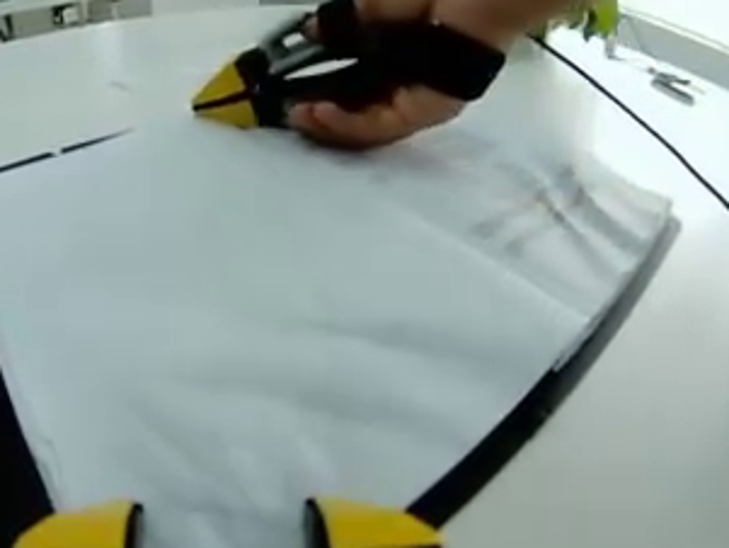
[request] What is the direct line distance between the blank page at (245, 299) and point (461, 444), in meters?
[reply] 0.095 m.
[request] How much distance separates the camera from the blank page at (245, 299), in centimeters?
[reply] 18.7 cm.
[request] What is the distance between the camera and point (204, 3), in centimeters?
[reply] 256.1 cm.
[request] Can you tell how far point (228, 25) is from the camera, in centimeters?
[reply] 78.2 cm.
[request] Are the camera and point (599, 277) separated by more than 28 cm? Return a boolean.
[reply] False
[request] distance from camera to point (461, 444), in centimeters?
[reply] 14.8 cm.
